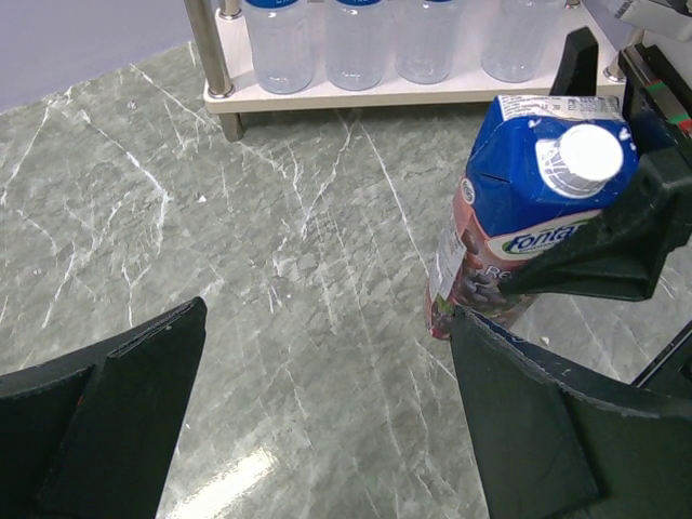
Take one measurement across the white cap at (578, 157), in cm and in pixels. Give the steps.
Actual size ≈ 3.0 cm
Opposite edges: (560, 137), (604, 185)
Size in pixels = sqrt((604 - 560)^2 + (185 - 137)^2) = 65 px
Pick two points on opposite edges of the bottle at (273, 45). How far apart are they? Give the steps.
Actual size ≈ 6.2 cm
Opposite edges: (251, 48), (310, 42)
Size in pixels = sqrt((310 - 251)^2 + (48 - 42)^2) = 59 px
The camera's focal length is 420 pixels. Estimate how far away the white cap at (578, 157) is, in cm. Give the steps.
Distance = focal length * actual size / size in pixels = 420 * 3.0 / 65 = 19.4 cm
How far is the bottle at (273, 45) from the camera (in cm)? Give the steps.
Distance = focal length * actual size / size in pixels = 420 * 6.2 / 59 = 44.1 cm
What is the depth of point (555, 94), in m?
0.249
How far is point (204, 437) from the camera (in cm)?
34.5
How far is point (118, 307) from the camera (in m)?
0.404
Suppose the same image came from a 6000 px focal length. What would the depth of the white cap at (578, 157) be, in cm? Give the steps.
Distance = focal length * actual size / size in pixels = 6000 * 3.0 / 65 = 276.9 cm
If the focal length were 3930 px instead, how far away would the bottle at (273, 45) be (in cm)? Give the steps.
Distance = focal length * actual size / size in pixels = 3930 * 6.2 / 59 = 413.0 cm
